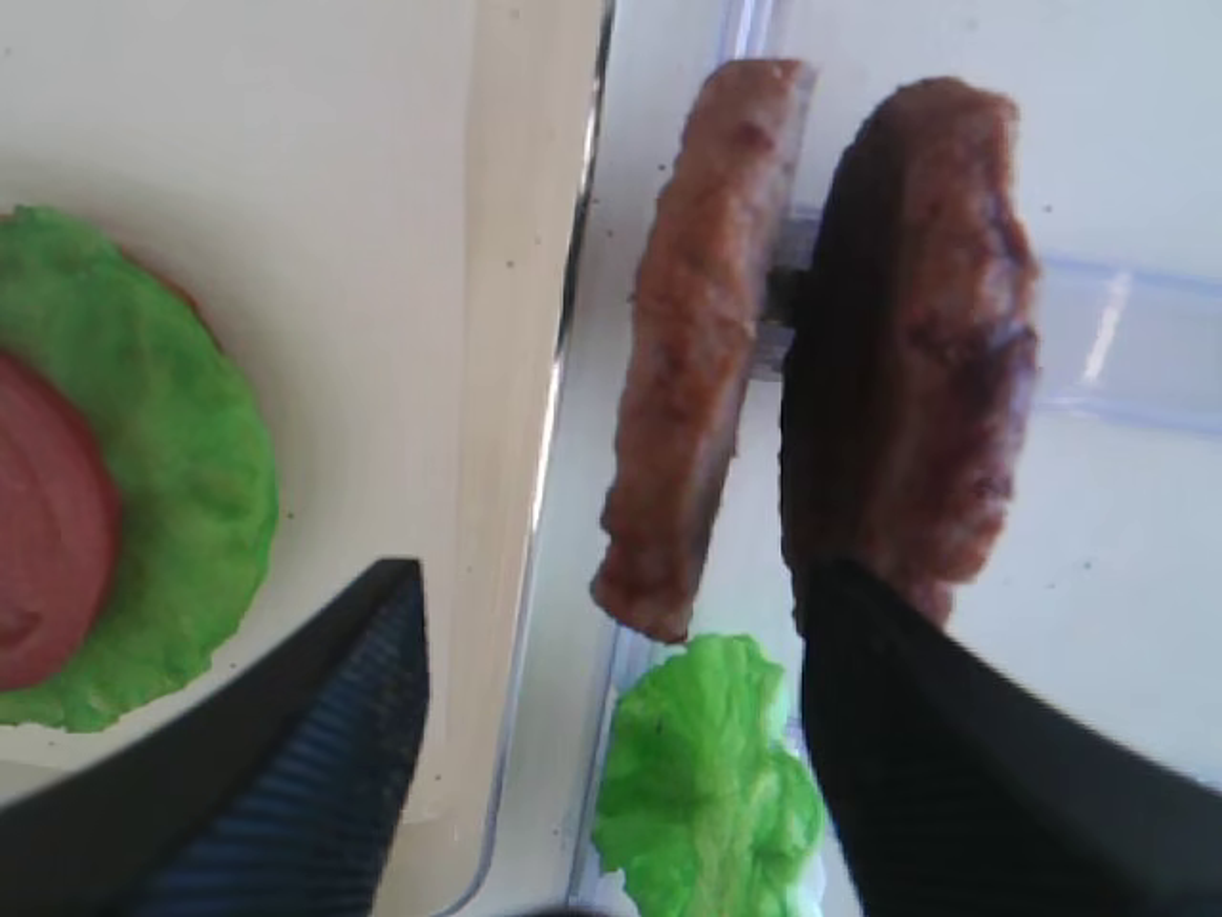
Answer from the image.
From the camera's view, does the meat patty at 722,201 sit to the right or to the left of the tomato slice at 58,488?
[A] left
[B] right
B

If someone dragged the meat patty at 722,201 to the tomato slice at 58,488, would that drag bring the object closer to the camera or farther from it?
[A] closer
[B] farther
B

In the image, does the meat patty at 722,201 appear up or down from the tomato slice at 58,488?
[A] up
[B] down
A

